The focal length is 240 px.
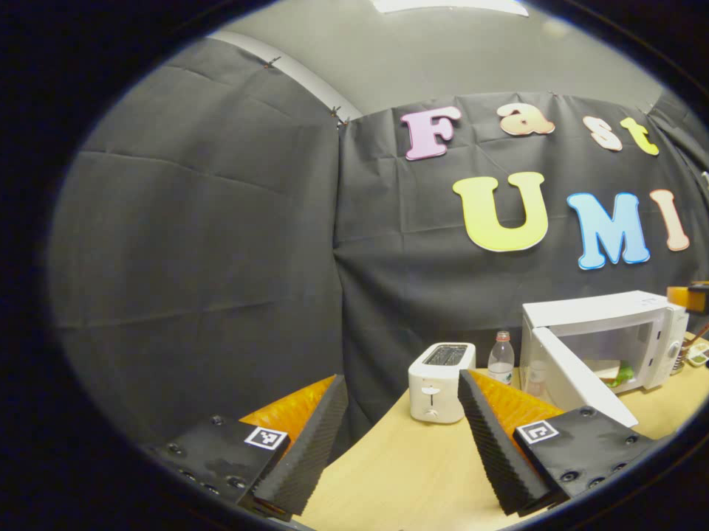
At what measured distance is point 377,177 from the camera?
973 millimetres

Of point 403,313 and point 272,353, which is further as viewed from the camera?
point 403,313

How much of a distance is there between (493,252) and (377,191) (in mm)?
552

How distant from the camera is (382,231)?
90.9cm

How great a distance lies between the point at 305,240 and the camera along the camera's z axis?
0.849 m

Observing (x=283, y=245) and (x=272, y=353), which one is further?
(x=283, y=245)

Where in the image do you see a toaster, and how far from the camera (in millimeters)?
(441,382), 408 millimeters

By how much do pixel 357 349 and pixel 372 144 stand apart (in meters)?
1.094

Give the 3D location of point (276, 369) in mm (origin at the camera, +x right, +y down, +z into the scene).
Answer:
(-253, 354, 638)

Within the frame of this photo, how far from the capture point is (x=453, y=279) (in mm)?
762

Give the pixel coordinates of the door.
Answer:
(579, 383)

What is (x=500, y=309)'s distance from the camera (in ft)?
2.199

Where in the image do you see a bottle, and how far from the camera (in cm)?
(500, 358), 44.4 cm

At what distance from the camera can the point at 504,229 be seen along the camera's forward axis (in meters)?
0.684

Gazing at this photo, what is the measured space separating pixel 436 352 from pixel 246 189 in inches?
30.41

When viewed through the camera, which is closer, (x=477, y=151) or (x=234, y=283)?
(x=234, y=283)

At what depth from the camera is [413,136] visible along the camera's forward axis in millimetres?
948

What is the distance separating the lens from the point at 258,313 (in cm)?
64.5

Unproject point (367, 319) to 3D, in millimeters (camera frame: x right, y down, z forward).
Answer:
(48, 247, 925)

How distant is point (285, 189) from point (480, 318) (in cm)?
86.3
